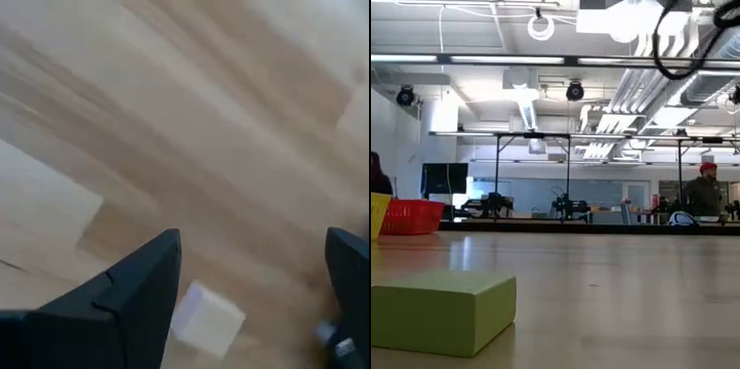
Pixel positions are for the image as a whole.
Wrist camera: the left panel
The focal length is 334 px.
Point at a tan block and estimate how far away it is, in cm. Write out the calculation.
Pixel: (206, 318)
Edge pixels: (191, 347), (220, 296)
Size in pixels = √((220 - 191)² + (347 - 296)²) = 59 px
Physical size ≈ 4.1 cm
Distance = focal length × physical size / size in pixels = 334 × 4.1 / 59 = 23.2 cm
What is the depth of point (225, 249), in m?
0.24
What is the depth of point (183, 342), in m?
0.23
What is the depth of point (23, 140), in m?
0.19
